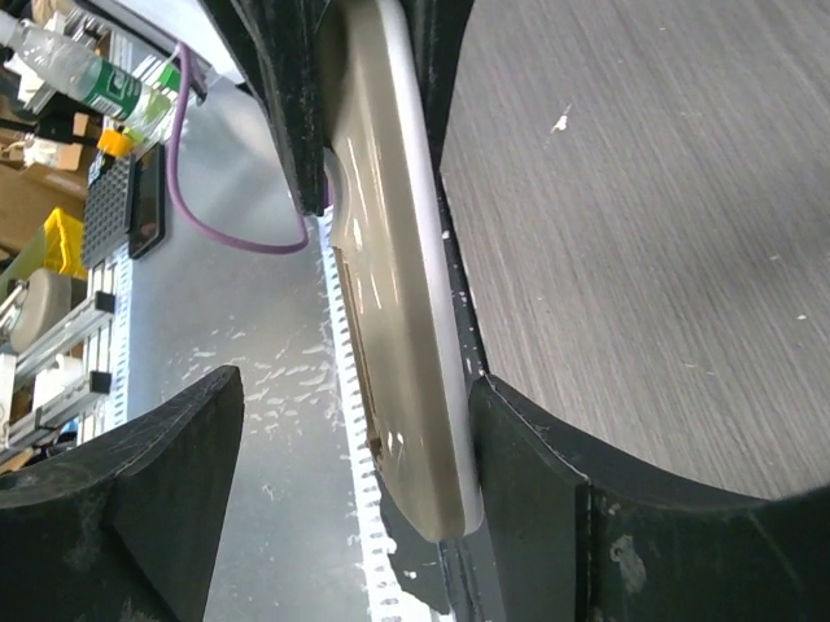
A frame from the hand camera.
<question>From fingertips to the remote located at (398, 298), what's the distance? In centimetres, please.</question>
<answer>It's 3.4 cm.</answer>
